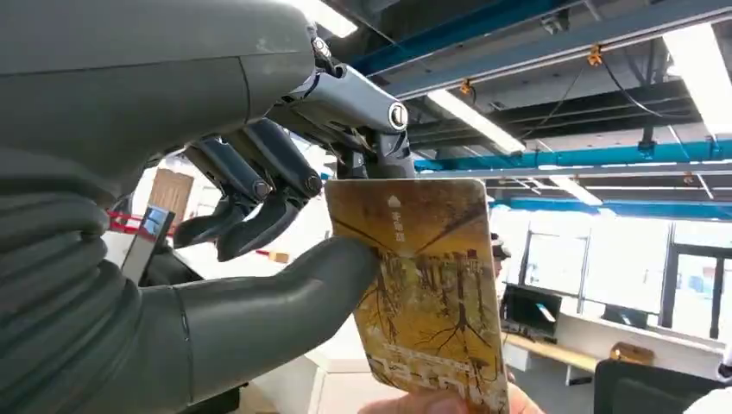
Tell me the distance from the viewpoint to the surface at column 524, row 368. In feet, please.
Roughly 8.1 ft.
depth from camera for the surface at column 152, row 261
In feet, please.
Roughly 3.2 ft.
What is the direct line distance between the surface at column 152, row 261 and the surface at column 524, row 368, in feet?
Roughly 7.8 ft.
